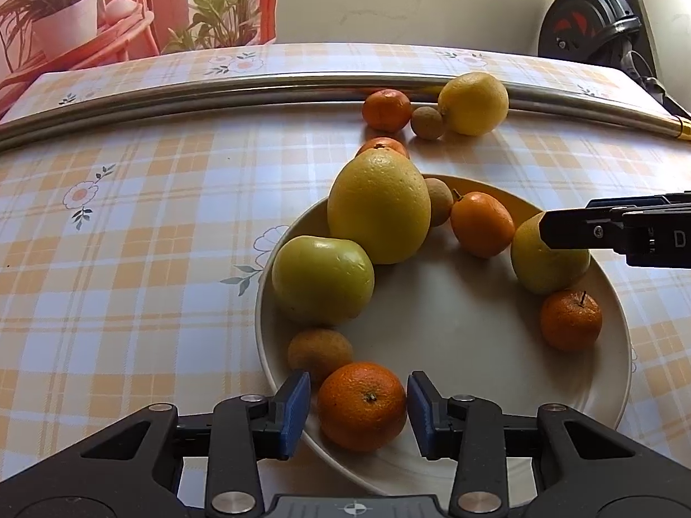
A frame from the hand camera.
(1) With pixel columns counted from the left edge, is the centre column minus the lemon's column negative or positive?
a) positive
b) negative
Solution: b
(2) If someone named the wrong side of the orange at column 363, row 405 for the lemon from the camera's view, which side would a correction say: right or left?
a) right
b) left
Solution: a
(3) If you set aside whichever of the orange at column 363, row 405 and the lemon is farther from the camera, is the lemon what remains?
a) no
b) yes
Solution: a
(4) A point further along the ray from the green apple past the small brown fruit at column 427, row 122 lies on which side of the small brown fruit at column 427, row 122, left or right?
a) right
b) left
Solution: a
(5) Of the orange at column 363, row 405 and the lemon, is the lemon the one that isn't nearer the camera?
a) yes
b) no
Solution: a
